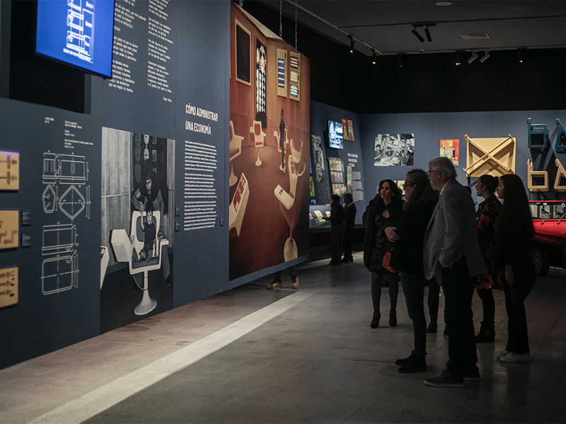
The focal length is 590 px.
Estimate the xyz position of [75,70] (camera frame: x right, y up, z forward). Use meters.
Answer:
(-1.37, 0.93, 3.89)

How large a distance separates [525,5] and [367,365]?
9479 mm

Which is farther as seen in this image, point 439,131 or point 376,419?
point 439,131

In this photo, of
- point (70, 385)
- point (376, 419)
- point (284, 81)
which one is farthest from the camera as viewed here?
point (284, 81)

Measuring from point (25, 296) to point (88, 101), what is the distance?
4.44ft

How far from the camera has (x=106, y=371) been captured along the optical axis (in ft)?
15.2

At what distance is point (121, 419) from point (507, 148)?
556 inches

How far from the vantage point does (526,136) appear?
15.4 m

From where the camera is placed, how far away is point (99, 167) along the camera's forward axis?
13.6 feet

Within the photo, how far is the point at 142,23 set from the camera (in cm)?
461

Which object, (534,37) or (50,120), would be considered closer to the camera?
(50,120)

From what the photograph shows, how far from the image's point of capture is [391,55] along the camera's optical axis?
16531 mm

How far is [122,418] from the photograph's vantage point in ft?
11.7

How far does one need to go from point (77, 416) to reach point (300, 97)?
21.4 feet

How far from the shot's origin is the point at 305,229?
9602 mm

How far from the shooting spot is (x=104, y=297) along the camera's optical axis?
429 cm

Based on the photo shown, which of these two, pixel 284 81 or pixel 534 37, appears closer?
pixel 284 81

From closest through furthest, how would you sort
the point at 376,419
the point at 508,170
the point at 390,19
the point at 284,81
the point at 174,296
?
1. the point at 376,419
2. the point at 174,296
3. the point at 284,81
4. the point at 390,19
5. the point at 508,170

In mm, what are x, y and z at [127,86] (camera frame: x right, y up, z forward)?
(-1173, 944, 4438)

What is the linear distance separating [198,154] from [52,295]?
2.34 metres

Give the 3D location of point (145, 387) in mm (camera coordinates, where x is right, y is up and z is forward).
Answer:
(-987, -1261, 4230)

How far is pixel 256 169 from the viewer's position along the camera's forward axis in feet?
24.0

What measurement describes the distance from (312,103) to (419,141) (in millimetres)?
4189
